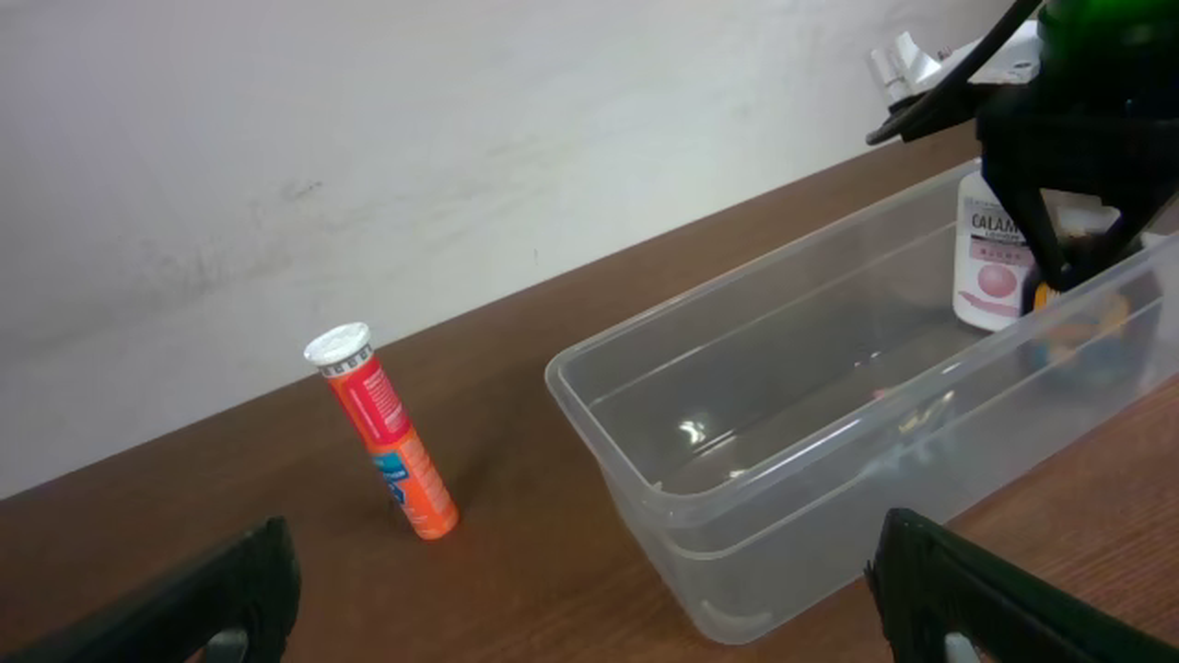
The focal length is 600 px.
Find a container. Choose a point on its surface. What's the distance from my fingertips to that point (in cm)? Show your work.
Where the fingertips would meet: pixel (585, 544), depth ≈ 9.5 cm
Container: pixel (796, 404), depth ≈ 37.0 cm
Forward = object depth − fingertip depth = 37.0 − 9.5 = 27.5 cm
Right of the fingertips ≈ 12.8 cm
Down from the fingertips ≈ 1.0 cm
Straight-line distance = √(forward² + right² + down²) = √(27.5² + 12.8² + 1.0²) = 30.3 cm
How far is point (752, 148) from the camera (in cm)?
66.1
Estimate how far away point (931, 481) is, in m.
0.248
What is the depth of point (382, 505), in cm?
39.4
